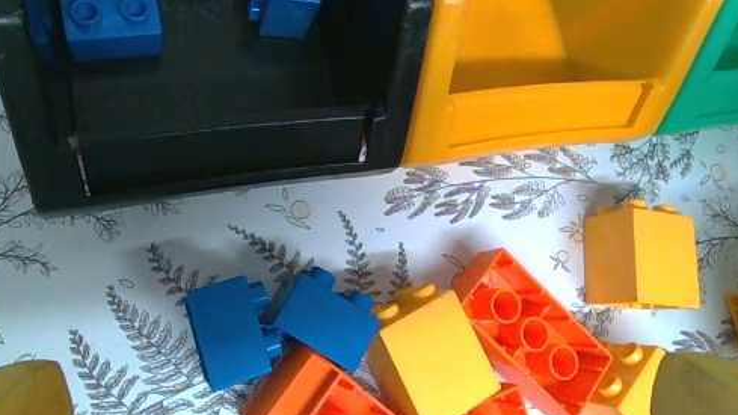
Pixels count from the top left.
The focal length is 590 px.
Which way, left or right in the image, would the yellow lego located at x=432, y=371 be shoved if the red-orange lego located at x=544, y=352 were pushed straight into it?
Left.
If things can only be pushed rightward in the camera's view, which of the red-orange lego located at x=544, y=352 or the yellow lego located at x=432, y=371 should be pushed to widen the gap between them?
The red-orange lego.
